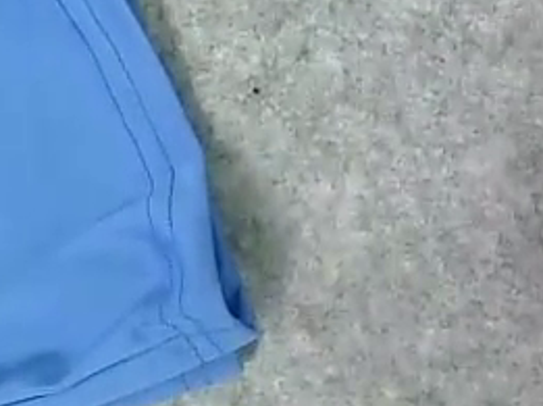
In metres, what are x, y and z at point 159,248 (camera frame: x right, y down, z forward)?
(-0.031, 0.013, 0.278)

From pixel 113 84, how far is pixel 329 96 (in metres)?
0.062

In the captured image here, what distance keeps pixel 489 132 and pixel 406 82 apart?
29 mm

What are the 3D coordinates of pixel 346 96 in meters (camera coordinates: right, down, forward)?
(0.023, -0.032, 0.289)

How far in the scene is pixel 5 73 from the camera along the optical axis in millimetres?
298

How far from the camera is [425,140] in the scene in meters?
0.284

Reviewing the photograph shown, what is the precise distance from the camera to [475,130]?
0.929 feet

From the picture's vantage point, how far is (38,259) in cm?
29.0

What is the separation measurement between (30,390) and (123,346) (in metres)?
0.031

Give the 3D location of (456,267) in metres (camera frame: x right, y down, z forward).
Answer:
(0.055, 0.019, 0.280)

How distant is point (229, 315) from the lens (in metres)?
0.263

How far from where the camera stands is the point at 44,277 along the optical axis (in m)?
0.288

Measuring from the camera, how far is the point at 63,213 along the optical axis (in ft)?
0.955

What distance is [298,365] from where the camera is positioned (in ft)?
0.934

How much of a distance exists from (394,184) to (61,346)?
10.8 centimetres

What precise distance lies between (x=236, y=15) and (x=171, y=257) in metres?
0.076

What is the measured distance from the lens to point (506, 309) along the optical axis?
277mm

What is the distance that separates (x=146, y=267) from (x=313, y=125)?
2.53 inches
